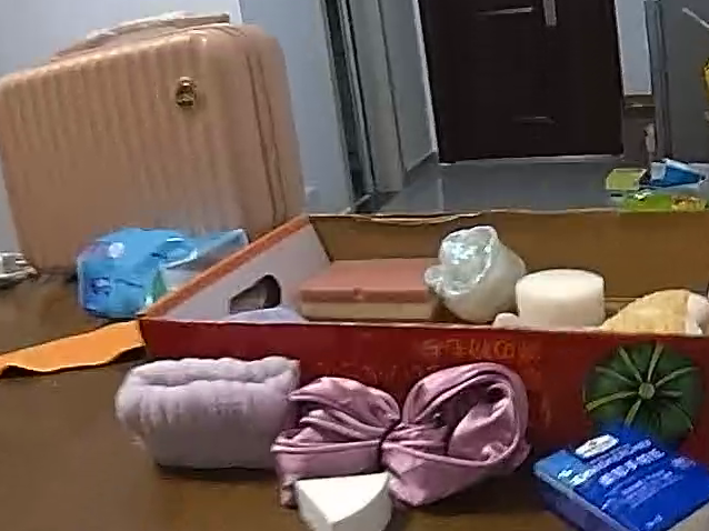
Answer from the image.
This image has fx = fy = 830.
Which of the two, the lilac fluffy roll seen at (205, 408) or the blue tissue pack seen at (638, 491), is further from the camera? The lilac fluffy roll, by depth.
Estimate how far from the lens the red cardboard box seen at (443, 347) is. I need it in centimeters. Approximately 39.6 cm.
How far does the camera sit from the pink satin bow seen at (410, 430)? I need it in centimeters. Close to 37.8 cm.
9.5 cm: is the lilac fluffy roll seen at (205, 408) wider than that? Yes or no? No.
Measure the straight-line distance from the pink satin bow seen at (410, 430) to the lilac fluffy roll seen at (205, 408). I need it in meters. Around 0.107 m, point to point.
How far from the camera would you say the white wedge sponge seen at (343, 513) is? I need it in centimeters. Roughly 35.0 cm from the viewpoint.
